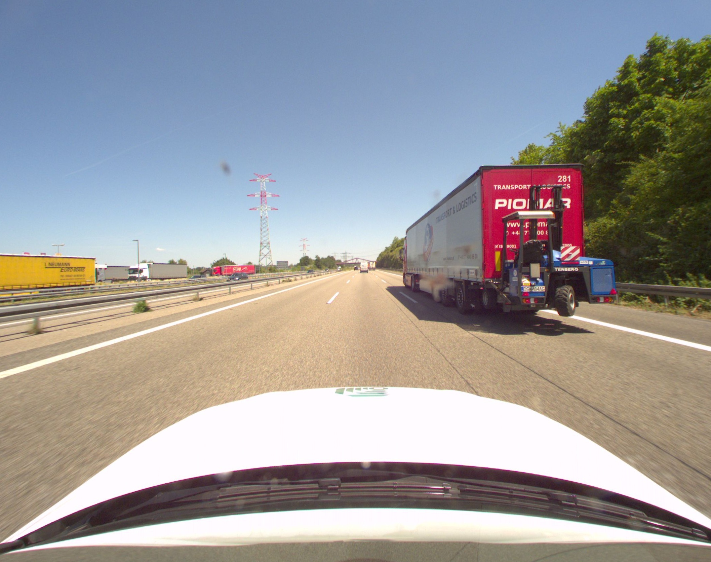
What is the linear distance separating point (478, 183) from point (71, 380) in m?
8.99

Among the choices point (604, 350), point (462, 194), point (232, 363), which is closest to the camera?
point (232, 363)

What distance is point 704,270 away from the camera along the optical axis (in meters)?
11.7

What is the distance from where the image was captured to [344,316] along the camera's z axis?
1013 centimetres

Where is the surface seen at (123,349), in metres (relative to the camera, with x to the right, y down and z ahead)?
(-4.45, 1.29, 6.37)

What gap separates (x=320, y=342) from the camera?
6748 mm

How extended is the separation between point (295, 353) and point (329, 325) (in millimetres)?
3001

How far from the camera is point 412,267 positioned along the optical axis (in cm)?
1946

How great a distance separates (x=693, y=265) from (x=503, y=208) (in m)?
10.7

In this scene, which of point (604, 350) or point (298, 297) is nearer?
point (604, 350)

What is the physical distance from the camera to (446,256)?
11.5m

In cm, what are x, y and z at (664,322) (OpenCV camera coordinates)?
(787, 102, 832)

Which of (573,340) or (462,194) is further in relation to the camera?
(462,194)

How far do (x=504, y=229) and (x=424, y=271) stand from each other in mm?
8874

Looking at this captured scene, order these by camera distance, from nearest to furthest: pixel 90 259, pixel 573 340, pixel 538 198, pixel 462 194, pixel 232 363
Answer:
pixel 232 363
pixel 573 340
pixel 538 198
pixel 462 194
pixel 90 259

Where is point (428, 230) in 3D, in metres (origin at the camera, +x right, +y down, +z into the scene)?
(3.37, -2.30, 14.88)

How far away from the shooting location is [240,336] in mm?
7481

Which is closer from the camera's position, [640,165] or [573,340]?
[573,340]

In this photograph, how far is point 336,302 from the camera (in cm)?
1448

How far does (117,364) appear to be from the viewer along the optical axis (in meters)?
5.37

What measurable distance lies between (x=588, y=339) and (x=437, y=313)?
4.51 metres

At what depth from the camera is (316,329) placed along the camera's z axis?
812 cm

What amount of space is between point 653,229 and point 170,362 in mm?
18719
